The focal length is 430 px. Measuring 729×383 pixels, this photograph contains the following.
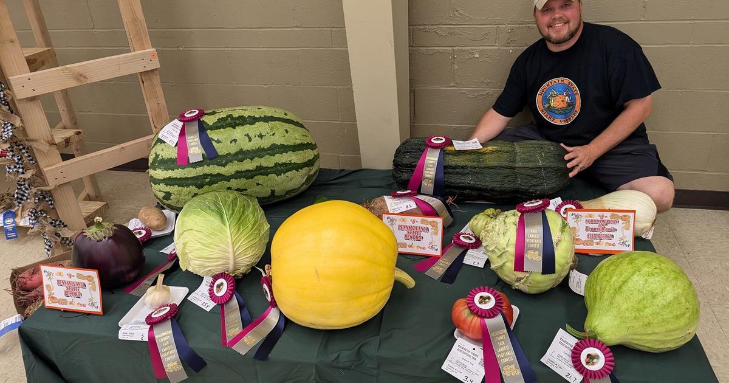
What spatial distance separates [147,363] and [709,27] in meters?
3.44

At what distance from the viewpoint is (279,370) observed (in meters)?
1.50

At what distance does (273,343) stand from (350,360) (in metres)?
0.28

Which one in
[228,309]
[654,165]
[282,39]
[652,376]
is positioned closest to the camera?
[652,376]

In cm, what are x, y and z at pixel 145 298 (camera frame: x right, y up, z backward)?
(-85, -42, -169)

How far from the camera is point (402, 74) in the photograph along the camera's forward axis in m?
2.86

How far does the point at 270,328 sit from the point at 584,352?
3.35 feet

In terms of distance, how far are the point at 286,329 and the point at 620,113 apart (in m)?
2.20

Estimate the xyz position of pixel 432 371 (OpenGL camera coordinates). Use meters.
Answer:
(0.22, -0.59, -1.41)

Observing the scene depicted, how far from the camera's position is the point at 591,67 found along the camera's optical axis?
8.14ft

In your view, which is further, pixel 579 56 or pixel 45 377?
pixel 579 56

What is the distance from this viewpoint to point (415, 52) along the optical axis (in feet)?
10.0

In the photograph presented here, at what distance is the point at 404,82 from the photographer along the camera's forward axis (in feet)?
9.69

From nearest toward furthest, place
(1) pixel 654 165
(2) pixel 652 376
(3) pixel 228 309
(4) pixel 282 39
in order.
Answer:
(2) pixel 652 376, (3) pixel 228 309, (1) pixel 654 165, (4) pixel 282 39

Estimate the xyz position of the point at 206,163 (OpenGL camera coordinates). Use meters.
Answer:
(-0.78, 0.14, -2.15)

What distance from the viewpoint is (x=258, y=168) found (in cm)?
219

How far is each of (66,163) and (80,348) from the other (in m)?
1.43

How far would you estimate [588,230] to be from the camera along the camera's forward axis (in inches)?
71.9

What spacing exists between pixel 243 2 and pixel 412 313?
2.61 meters

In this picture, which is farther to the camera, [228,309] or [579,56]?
[579,56]

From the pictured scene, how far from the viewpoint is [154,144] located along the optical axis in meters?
2.27

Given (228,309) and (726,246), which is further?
(726,246)

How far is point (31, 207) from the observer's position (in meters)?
2.71
